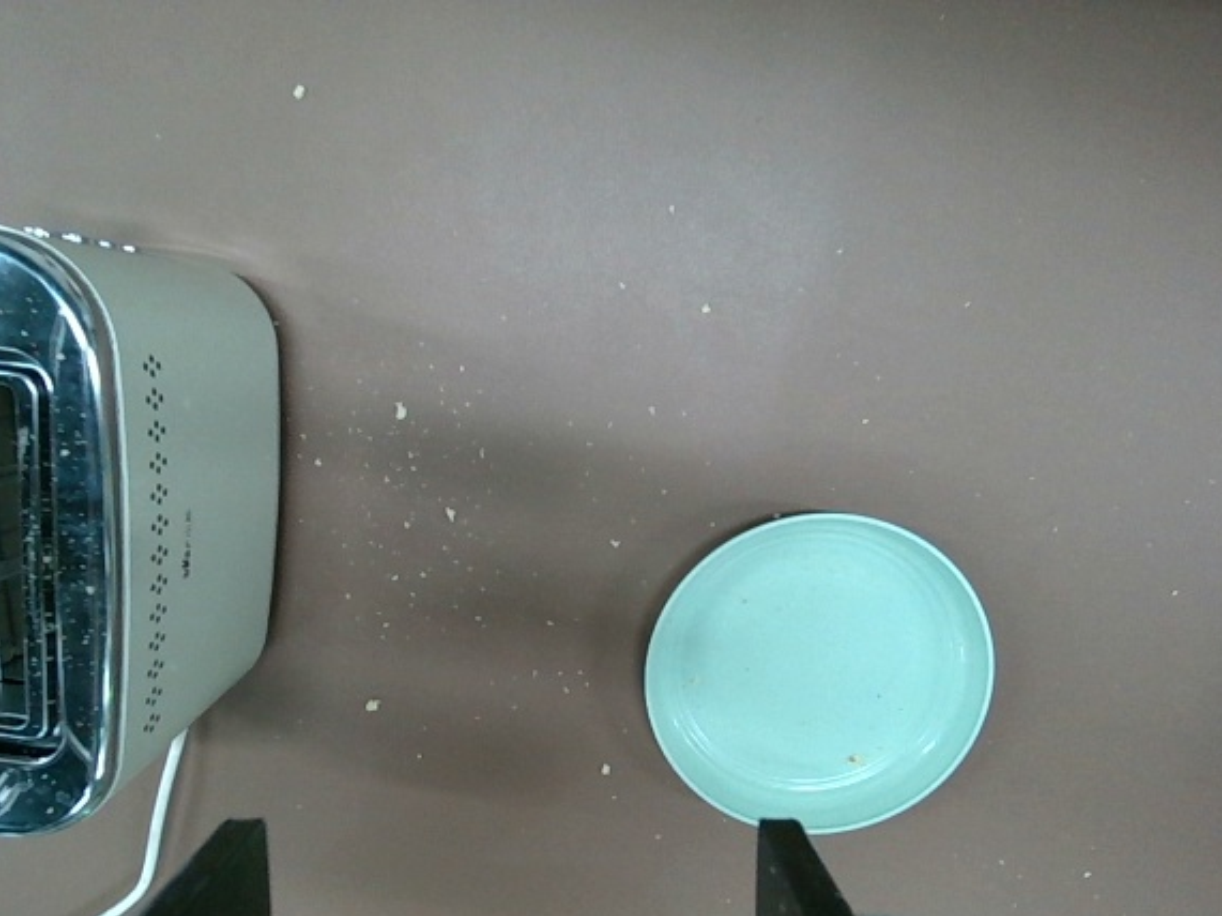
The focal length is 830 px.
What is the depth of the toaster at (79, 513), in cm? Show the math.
True size ≈ 23.8 cm
Opposite edges: (79, 236), (79, 820)
Size in pixels = 820 − 236 = 584 px
Distance = focal length × true size / size in pixels = 830 × 23.8 / 584 = 33.8 cm
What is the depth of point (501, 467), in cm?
48.2
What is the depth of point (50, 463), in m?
0.307
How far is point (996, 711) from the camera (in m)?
0.503
